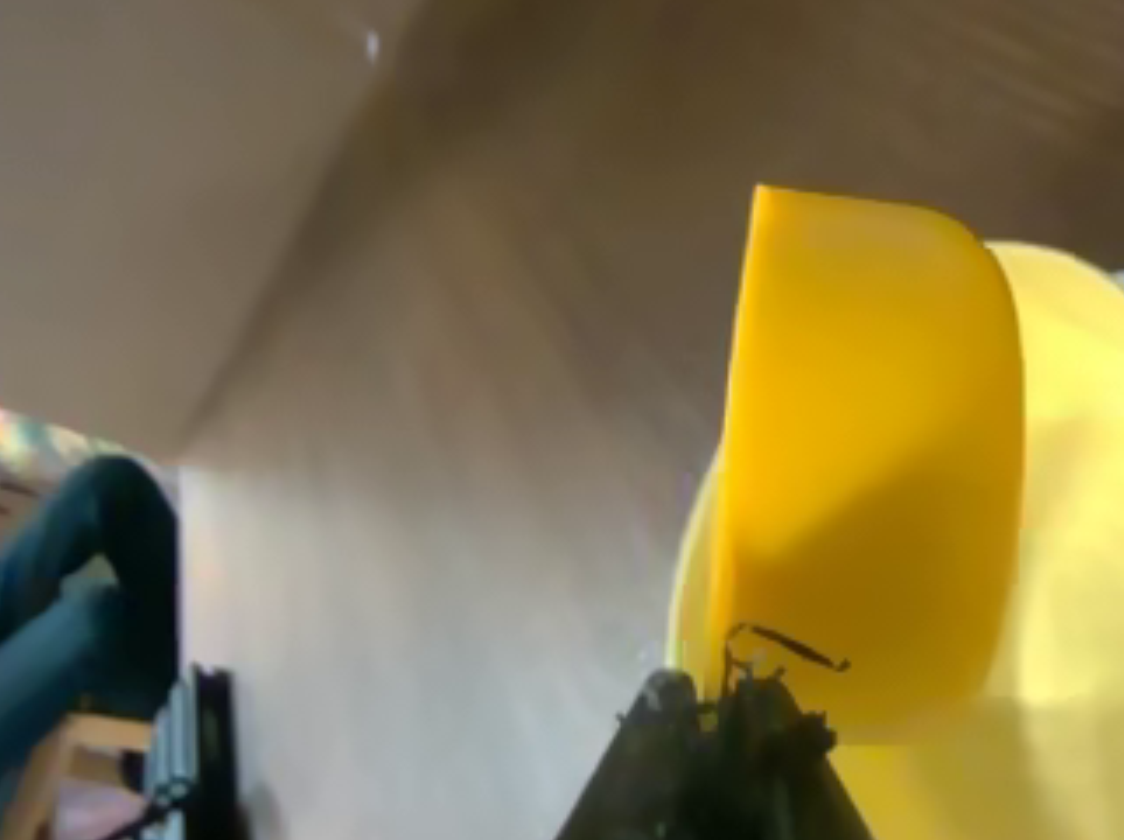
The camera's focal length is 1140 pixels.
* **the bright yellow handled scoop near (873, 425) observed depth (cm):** 12.2
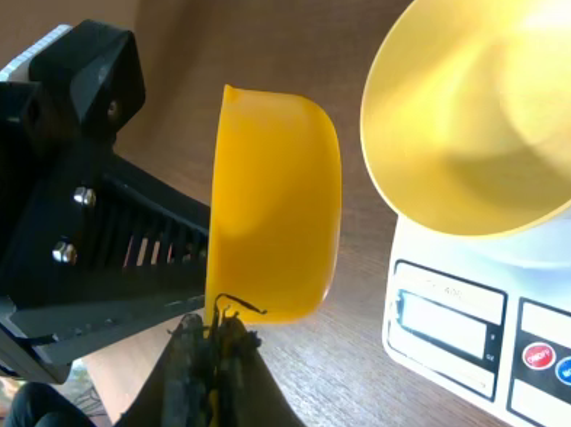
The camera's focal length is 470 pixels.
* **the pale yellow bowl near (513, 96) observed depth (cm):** 22.1
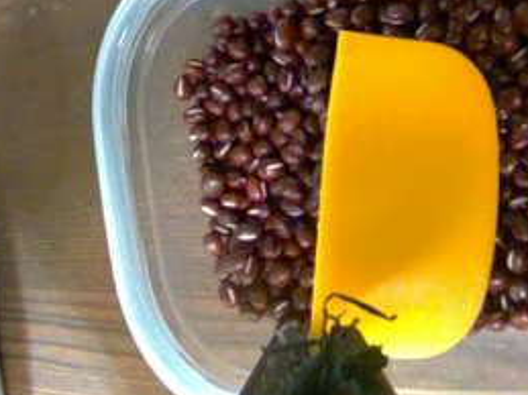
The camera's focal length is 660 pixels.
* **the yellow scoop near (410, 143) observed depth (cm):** 12.0
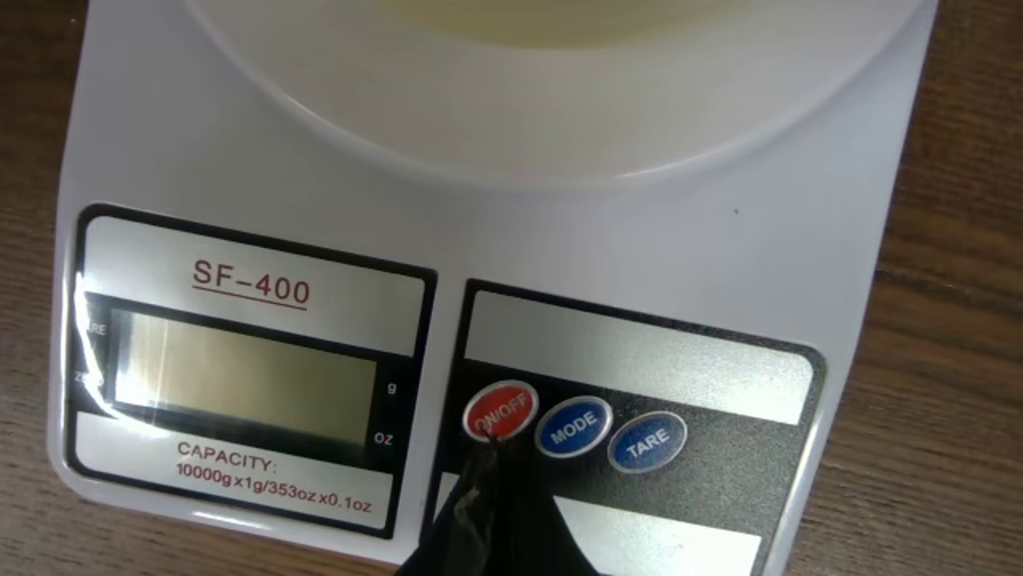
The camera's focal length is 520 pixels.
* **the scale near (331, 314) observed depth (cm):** 9.8
